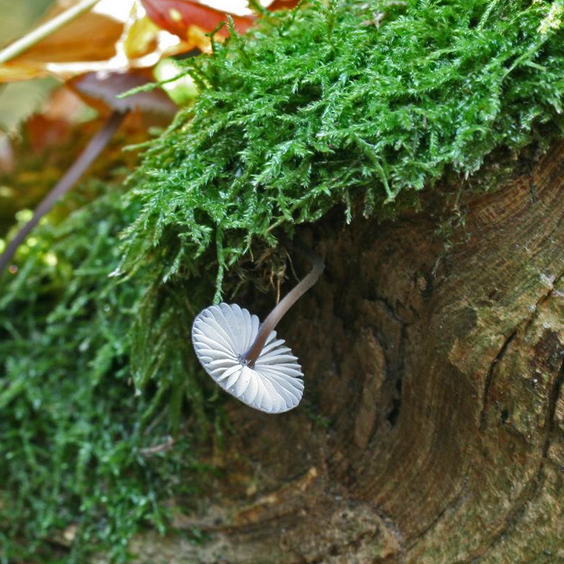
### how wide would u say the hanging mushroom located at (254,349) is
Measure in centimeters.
1.4 centimeters

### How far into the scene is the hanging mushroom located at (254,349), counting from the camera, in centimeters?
9.5 centimeters

